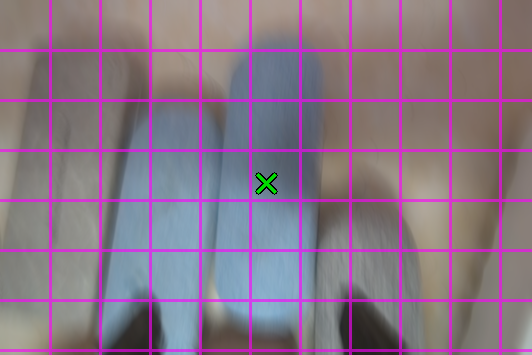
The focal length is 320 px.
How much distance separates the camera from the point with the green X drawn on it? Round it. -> The depth is 0.18 metres.
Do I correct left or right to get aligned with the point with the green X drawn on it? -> From what I can see, right.
